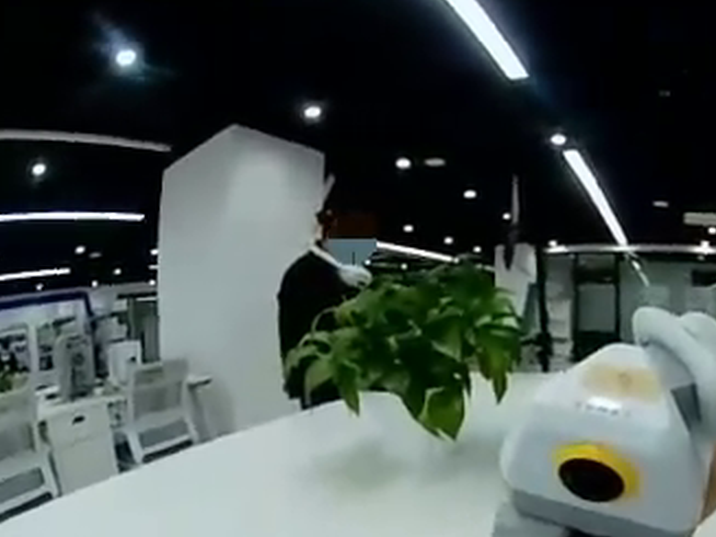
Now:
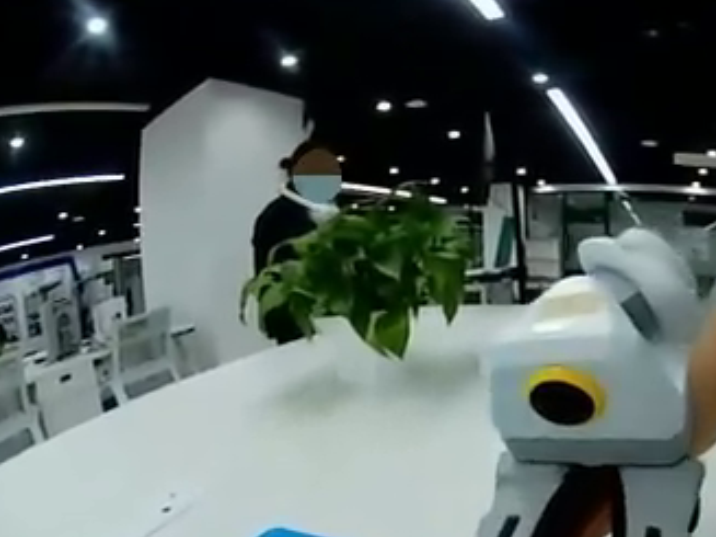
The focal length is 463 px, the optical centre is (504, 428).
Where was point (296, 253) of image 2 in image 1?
[337, 320]
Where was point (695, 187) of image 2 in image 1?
[704, 246]
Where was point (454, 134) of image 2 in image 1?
[470, 194]
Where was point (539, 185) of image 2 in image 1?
[551, 245]
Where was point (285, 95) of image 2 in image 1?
[308, 147]
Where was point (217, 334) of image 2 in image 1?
[234, 388]
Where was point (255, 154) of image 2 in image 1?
[278, 206]
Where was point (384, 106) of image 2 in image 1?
[403, 163]
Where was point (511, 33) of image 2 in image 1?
[533, 94]
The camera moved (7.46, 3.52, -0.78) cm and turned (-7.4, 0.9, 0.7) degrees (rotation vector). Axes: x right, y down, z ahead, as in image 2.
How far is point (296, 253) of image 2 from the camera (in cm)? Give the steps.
Same point in image 1: (337, 320)
Lens distortion: too large to triangulate
Depth by eye ≈ 71.2 cm
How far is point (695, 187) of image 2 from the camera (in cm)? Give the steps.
Same point in image 1: (704, 246)
Lens distortion: too large to triangulate
Depth by eye ≈ 494.0 cm
